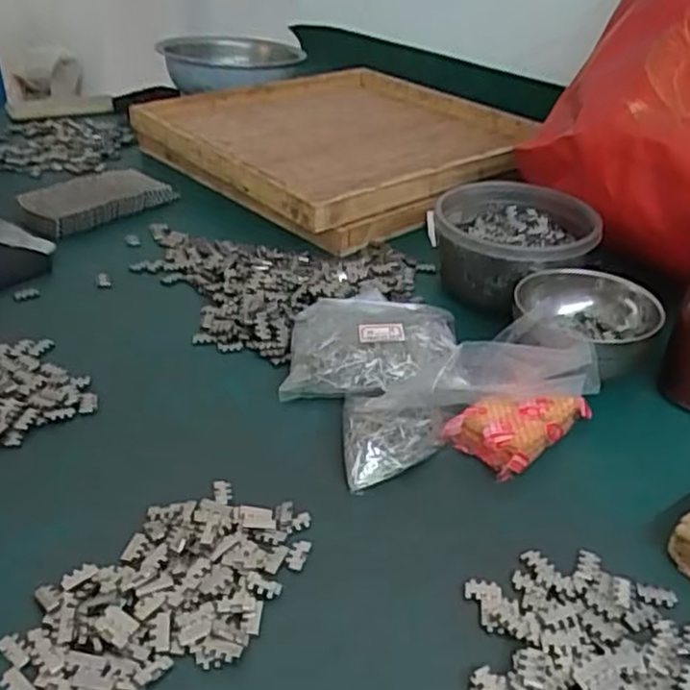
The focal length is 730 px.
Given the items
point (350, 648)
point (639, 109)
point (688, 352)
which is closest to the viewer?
point (350, 648)

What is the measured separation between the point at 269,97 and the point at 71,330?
28.51 inches

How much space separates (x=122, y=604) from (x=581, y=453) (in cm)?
32.4

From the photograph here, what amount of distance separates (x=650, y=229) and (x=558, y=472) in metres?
0.286

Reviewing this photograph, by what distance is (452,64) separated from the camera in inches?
44.66

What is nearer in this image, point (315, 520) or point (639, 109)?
point (315, 520)

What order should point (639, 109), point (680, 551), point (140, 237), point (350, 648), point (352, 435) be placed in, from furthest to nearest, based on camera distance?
point (140, 237), point (639, 109), point (352, 435), point (680, 551), point (350, 648)

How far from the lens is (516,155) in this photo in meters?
0.770

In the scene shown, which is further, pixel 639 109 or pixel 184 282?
pixel 184 282

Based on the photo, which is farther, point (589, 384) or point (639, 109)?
point (639, 109)

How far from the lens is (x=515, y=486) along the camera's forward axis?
48.0cm

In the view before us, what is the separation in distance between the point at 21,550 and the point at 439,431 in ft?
0.887

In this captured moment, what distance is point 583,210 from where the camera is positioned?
68.3cm

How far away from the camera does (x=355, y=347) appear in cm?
55.0

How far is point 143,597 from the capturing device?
385mm

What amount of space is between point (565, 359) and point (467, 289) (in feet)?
0.727

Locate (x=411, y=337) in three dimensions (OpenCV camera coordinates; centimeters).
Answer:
(5.1, -0.5, 55.6)

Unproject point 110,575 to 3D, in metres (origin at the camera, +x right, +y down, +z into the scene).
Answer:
(-0.127, 0.125, 0.397)

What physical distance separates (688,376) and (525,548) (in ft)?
0.705

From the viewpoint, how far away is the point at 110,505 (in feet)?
1.534

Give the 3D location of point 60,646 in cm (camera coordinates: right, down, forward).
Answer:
(-14.0, 14.8, 35.9)

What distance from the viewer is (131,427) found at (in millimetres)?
539

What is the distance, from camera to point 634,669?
358 mm
